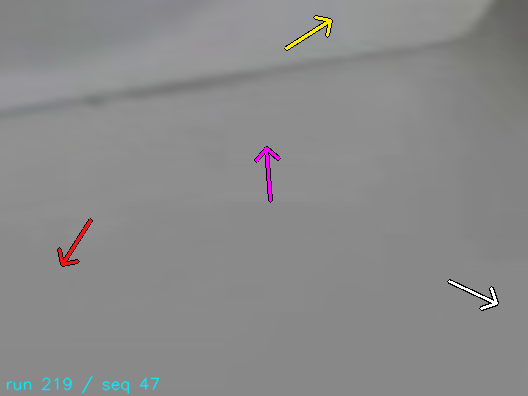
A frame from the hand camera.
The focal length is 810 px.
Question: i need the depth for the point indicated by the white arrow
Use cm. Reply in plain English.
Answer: The depth is 71.1 centimeters.

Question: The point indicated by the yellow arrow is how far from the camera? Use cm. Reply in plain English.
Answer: It's 65.4 centimeters away.

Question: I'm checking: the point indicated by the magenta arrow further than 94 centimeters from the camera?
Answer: No

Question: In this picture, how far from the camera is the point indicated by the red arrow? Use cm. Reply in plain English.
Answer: About 71.0 centimeters from the camera.

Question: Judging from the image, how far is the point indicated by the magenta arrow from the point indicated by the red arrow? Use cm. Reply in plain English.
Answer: 19.9 centimeters

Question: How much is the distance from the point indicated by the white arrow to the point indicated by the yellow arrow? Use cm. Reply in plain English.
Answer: Close to 29.1 centimeters.

